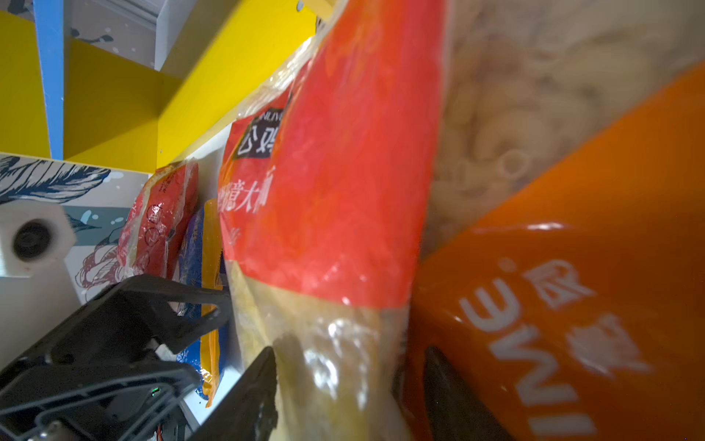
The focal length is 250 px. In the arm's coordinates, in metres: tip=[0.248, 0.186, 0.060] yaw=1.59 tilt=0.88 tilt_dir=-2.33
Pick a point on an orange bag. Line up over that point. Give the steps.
Orange bag: pixel (556, 302)
Where the gripper would land: (352, 359)
Error right in the picture ≈ 0.063 m
Error up in the picture ≈ 0.027 m
Picture right, in the arm's axes = (cos(yaw), sin(yaw)) = (cos(1.59), sin(1.59)) = (-0.019, 1.000)
Picture up, in the arm's axes = (-sin(yaw), cos(yaw)) = (-1.000, -0.019)
Move = error right · picture right + error up · picture up = 0.063 · (-0.019, 1.000) + 0.027 · (-1.000, -0.019) = (-0.028, 0.062) m
Goal = tip + move = (0.248, 0.186) + (-0.028, 0.062) = (0.220, 0.248) m
Length of the move = √((-0.028)² + 0.062²) = 0.068 m
Lined up before moving (within 0.02 m)? 0.068 ≥ 0.02, so no
